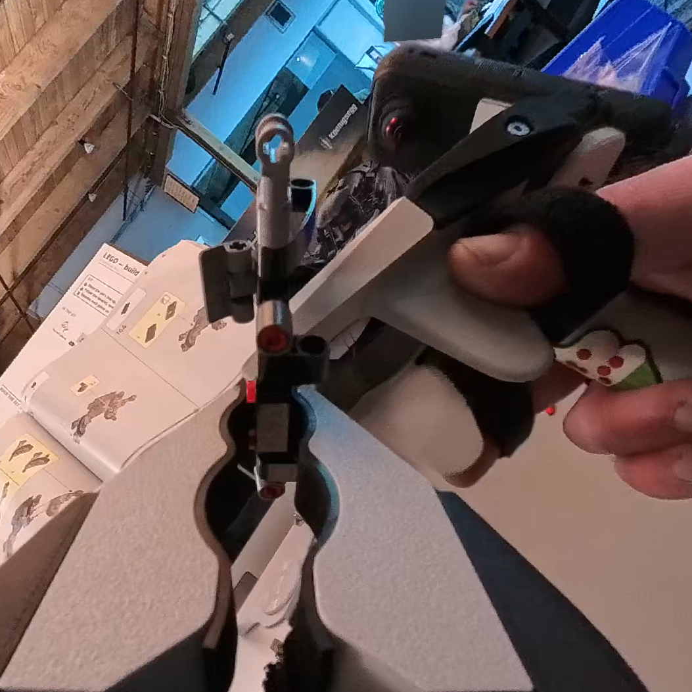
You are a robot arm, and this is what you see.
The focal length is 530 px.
Query: Tell me how far it is between the open instruction booklet seen at 102,393 and the point at 71,601.
Result: about 17.6 inches
Query: The point at 466,343 nearer to the lens than the open instruction booklet seen at 102,393?
Result: yes
Query: Which is closer: the point at 613,211, the point at 71,601?
Result: the point at 71,601
